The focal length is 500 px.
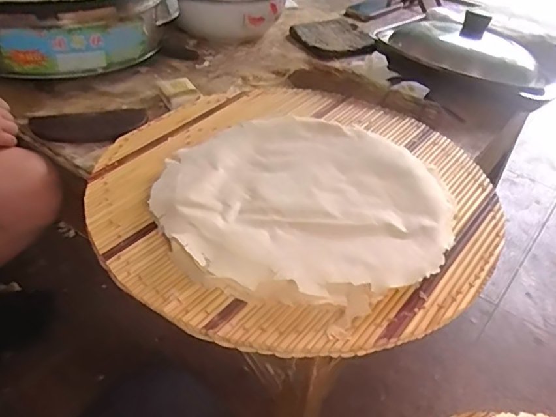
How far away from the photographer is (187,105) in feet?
2.987

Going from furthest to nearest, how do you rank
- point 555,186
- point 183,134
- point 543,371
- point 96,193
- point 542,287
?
point 555,186 → point 542,287 → point 543,371 → point 183,134 → point 96,193

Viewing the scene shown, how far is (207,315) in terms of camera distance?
19.32 inches

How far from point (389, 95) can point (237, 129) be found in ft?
0.911

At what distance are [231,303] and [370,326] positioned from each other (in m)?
0.138

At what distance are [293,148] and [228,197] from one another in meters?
0.153

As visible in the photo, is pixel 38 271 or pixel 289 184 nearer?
pixel 289 184

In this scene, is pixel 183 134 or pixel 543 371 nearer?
pixel 183 134

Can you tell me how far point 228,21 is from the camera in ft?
4.157

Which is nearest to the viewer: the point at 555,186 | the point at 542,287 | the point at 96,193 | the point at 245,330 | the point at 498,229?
the point at 245,330

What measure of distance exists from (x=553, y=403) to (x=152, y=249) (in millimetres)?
890

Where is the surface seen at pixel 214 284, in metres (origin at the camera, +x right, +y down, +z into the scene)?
(-0.064, 0.077, 0.509)

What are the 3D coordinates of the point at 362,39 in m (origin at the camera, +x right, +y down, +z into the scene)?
(0.214, -0.429, 1.271)

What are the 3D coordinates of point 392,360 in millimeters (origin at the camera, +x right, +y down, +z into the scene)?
(232, 309, 1017)

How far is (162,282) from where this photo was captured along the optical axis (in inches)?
20.66

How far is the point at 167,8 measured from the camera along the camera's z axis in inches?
47.79

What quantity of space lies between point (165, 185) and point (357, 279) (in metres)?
0.282

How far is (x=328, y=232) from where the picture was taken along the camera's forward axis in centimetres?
57.3

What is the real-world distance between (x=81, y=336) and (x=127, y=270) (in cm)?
58.8

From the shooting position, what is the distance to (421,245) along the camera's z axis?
54.9 centimetres

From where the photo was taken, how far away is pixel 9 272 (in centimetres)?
124.7

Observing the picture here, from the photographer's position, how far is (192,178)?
65.4 cm

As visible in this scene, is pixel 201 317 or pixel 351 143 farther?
pixel 351 143
